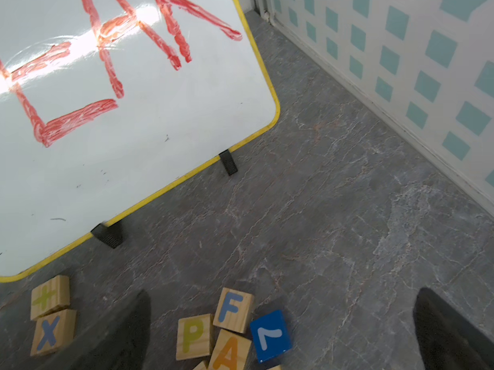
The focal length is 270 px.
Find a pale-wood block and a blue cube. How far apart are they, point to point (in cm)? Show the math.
Pale-wood block: at (236, 302), depth ≈ 25.5 cm
Blue cube: at (271, 339), depth ≈ 23.5 cm
Offset across the image ≈ 3.9 cm
Depth offset = 25.5 − 23.5 = 2.0 cm
Total distance = √(offset across the image² + depth offset²) = √(3.9² + 2.0²) = 4.4 cm
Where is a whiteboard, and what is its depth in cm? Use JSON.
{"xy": [73, 135], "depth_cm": 27.4}
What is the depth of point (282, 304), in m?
0.262
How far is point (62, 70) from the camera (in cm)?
26.0
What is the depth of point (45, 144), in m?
0.267
